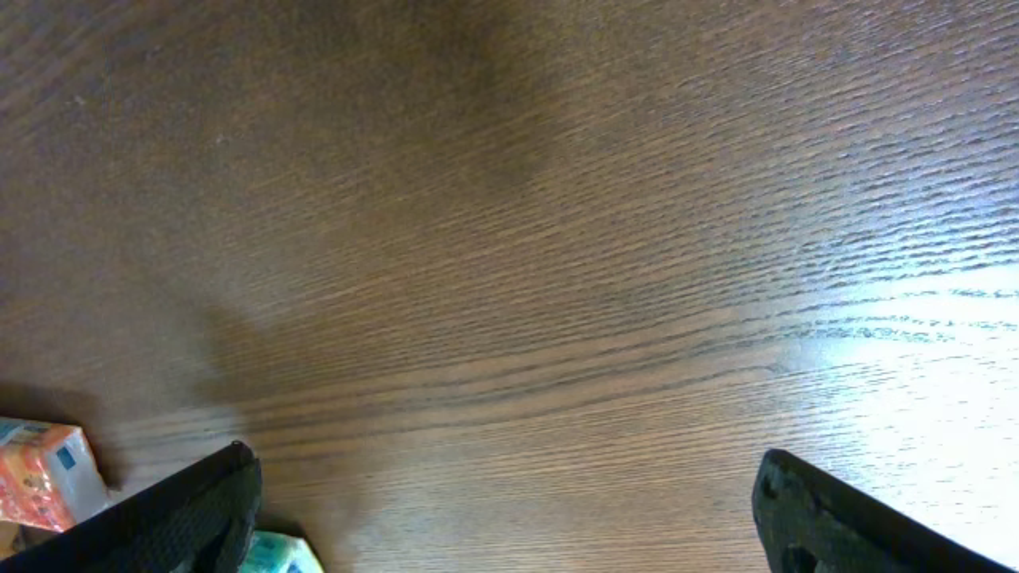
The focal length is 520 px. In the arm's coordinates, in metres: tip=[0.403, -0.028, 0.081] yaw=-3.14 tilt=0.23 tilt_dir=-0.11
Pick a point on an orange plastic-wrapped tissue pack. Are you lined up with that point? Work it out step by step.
Orange plastic-wrapped tissue pack: pixel (54, 494)
Where the gripper would land: (565, 288)
Gap right in the image ~ -0.249 m
Gap up in the image ~ -0.131 m
Image right, in the arm's axes = (cos(yaw), sin(yaw)) = (cos(-3.14), sin(-3.14)) = (-1.000, -0.002)
Image up, in the arm's axes = (-sin(yaw), cos(yaw)) = (0.002, -1.000)
Move = gap right * image right + gap up * image up = -0.249 * (-1.000, -0.002) + (-0.131) * (0.002, -1.000) = (0.249, 0.131) m
Goal = tip + move = (0.403, -0.028) + (0.249, 0.131) = (0.652, 0.103) m
Distance to move = sqrt(0.249**2 + 0.131**2) = 0.281 m
Lined up (within 0.02 m)? 0.281 >= 0.02, so no
